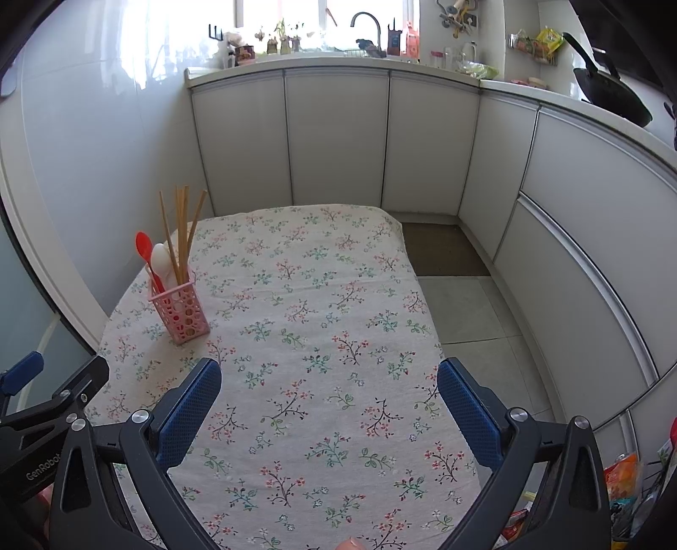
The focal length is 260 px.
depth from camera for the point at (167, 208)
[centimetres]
76.7 cm.

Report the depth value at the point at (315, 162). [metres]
1.007 m.

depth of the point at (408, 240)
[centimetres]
114.7 cm.

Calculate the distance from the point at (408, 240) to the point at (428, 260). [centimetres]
15.4 cm.

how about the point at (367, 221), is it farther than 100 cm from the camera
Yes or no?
No.

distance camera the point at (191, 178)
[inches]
35.8 in.

